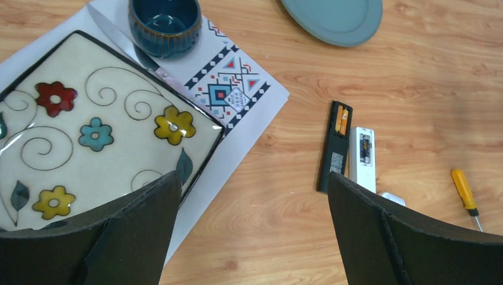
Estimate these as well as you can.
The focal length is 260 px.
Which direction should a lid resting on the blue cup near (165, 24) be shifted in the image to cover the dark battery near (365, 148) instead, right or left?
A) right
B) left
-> A
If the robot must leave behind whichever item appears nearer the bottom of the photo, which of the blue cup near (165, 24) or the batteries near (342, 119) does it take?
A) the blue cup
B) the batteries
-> A
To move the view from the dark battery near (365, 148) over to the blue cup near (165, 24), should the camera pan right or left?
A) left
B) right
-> A
